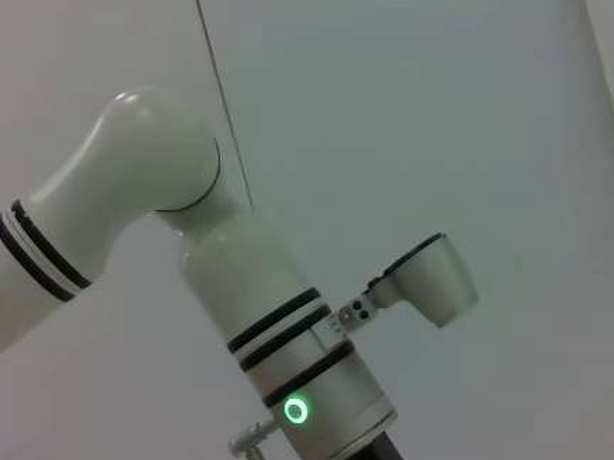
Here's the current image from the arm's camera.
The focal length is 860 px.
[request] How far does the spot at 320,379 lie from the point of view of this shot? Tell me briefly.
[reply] In this image, the depth of the spot at 320,379 is roughly 448 millimeters.
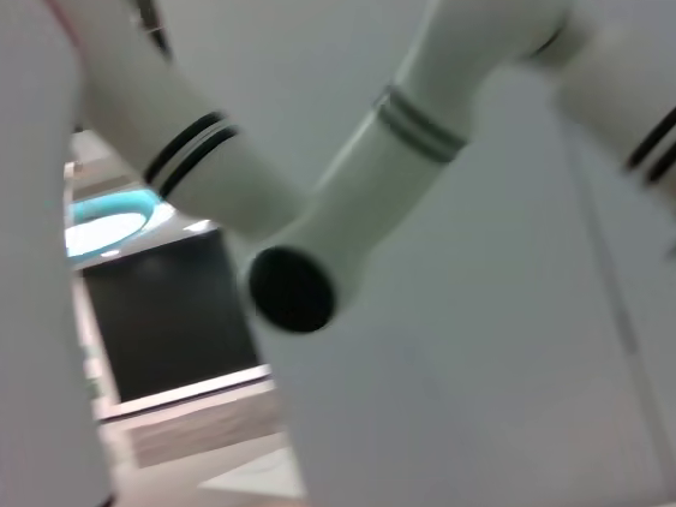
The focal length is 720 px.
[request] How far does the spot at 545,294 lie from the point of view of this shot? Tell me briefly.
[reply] In this image, the depth of the spot at 545,294 is roughly 778 millimeters.
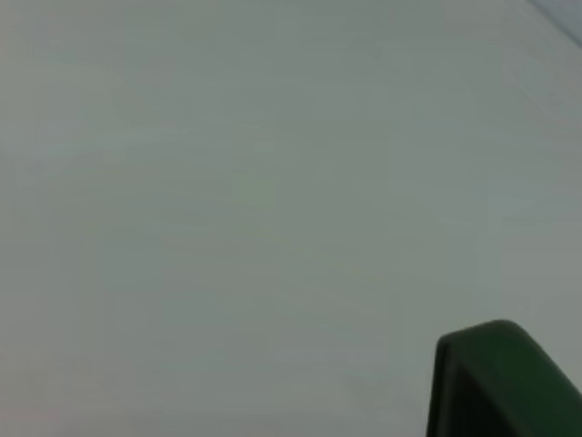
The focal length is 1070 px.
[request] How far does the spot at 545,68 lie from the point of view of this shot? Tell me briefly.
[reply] In this image, the depth of the spot at 545,68 is roughly 494 millimeters.
